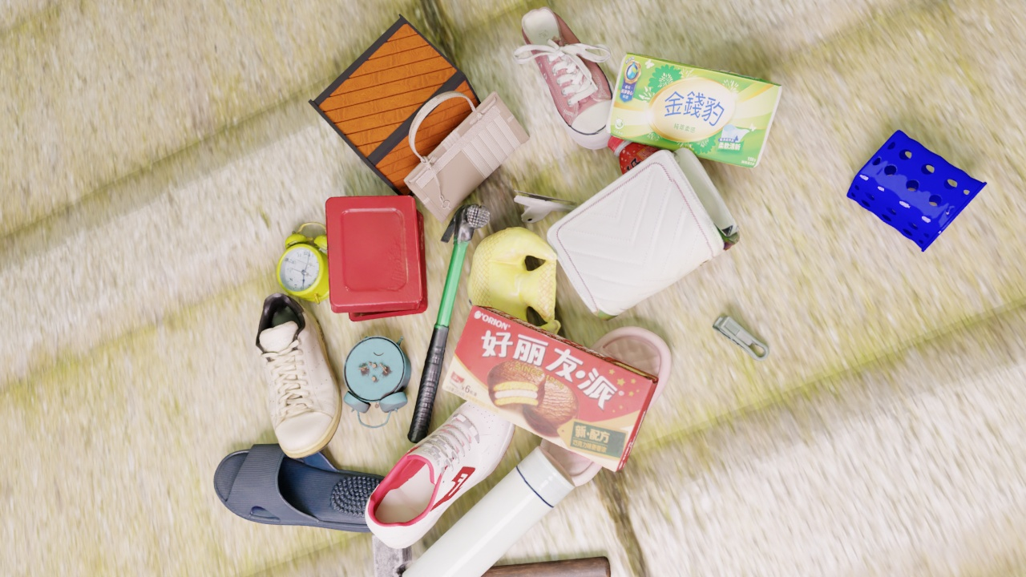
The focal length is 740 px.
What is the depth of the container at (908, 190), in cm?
87.4
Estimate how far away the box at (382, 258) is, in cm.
100.2
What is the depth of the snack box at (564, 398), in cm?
87.8
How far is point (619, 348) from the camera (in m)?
0.89
